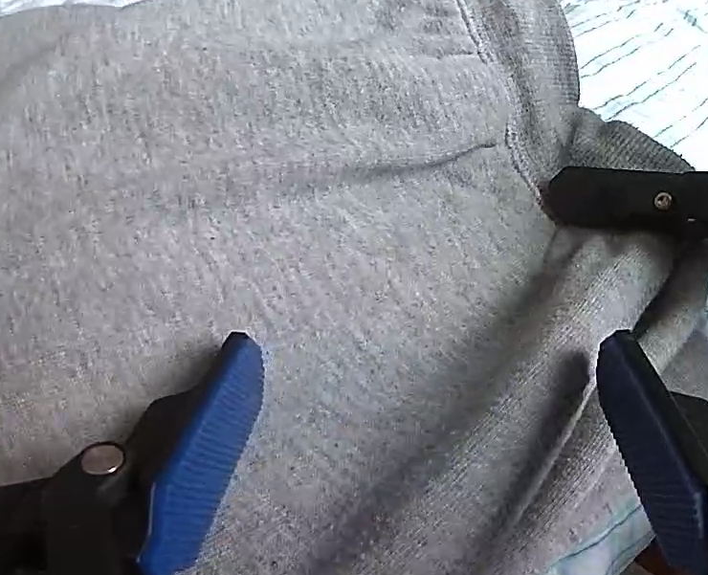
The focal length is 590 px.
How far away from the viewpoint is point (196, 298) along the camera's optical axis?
141 millimetres

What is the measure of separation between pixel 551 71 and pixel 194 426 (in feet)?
0.581

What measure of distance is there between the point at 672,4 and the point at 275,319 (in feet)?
1.482

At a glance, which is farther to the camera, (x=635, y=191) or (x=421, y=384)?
(x=635, y=191)

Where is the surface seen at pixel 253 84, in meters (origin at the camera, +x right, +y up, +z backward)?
(-0.031, 0.058, -0.164)

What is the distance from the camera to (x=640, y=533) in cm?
20.4

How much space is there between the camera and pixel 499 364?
14.3 cm

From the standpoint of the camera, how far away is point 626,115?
0.906 feet

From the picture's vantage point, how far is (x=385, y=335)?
0.148m

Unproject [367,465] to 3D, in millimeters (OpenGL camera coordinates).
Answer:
(2, -39, -125)

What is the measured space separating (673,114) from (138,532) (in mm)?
327

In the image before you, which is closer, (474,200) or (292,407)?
(292,407)

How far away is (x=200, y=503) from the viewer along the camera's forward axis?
0.086 metres

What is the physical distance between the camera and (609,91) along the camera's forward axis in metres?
0.296

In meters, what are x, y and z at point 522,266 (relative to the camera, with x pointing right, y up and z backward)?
(0.049, 0.006, -0.167)

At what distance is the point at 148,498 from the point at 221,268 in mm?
80

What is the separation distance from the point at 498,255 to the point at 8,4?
0.502 meters

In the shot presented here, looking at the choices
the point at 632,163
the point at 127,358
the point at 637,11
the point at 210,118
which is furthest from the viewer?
the point at 637,11

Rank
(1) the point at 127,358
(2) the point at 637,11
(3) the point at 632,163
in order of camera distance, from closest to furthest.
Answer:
1. (1) the point at 127,358
2. (3) the point at 632,163
3. (2) the point at 637,11

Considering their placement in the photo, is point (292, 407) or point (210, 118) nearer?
point (292, 407)

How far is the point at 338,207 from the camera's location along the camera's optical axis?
164 mm

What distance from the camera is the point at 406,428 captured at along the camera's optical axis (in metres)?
0.132

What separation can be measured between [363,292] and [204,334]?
4.3cm
